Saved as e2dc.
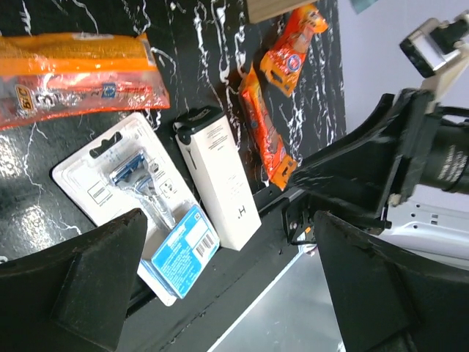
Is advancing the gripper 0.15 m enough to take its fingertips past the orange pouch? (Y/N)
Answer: Y
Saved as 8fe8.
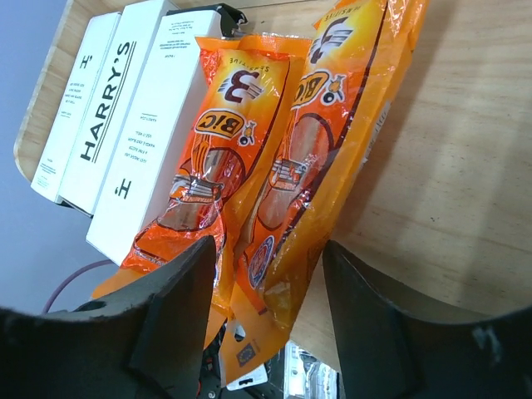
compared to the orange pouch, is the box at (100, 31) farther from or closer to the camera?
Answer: Farther
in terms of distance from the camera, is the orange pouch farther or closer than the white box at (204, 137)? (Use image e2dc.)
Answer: Closer
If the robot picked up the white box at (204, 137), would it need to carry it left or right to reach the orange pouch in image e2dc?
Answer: Left
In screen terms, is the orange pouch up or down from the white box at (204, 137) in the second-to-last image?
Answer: Up
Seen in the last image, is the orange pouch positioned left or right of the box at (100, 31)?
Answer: Right
